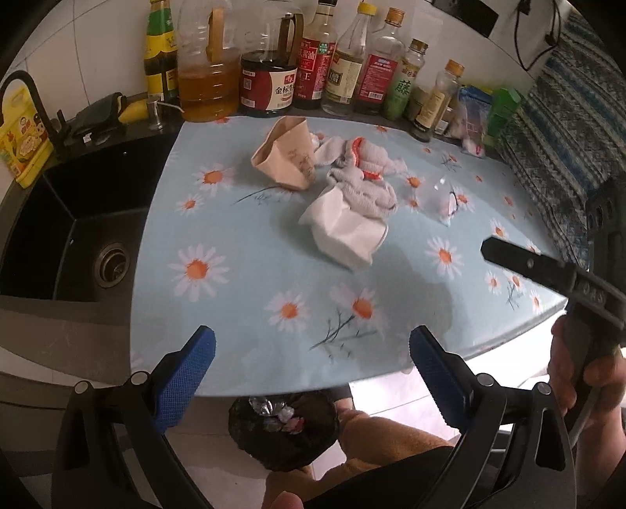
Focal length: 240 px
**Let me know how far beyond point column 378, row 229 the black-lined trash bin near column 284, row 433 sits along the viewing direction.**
Approx. 0.287 meters.

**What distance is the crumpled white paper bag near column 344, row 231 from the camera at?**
Approx. 0.228 meters.

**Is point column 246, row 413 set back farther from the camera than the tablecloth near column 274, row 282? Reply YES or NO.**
YES.

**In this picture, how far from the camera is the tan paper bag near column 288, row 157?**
Approx. 0.260 meters.

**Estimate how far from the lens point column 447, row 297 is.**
Approx. 0.265 meters.

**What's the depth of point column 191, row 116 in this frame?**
Approx. 0.328 meters.

